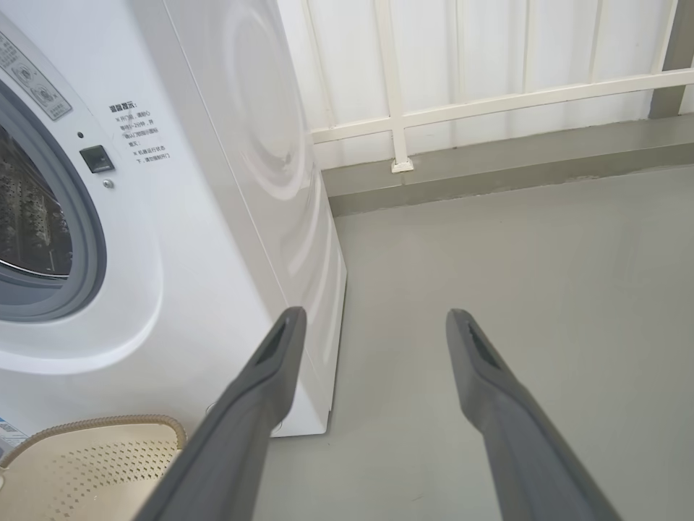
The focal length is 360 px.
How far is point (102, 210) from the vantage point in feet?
1.092

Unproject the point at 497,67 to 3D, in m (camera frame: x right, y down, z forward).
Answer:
(0.409, -0.525, 0.921)

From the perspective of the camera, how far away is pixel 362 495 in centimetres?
43.9

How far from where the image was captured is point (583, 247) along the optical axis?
2.337ft

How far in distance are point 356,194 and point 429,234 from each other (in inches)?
9.69

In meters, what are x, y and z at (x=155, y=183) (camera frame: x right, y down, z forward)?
(-0.157, -0.063, 0.293)

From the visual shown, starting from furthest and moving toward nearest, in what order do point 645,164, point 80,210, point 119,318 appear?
point 645,164 > point 119,318 > point 80,210

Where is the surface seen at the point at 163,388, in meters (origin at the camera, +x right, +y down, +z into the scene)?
(-0.234, 0.164, 0.456)

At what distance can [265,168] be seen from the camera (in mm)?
413

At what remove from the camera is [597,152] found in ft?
2.954

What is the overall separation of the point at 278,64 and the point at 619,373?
0.659 metres

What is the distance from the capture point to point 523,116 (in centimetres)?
103.0

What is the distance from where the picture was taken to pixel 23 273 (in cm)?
45.6

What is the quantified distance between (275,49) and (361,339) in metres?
0.492

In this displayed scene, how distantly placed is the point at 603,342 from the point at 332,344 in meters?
0.434

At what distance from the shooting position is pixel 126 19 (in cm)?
22.8

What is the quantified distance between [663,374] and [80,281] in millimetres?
743

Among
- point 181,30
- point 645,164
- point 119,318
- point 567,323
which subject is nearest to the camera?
point 181,30

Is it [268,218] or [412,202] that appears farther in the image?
[412,202]

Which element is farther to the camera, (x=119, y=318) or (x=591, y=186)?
(x=591, y=186)

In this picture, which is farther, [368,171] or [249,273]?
[368,171]

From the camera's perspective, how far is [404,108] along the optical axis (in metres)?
0.995

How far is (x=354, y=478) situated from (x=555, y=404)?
290 millimetres
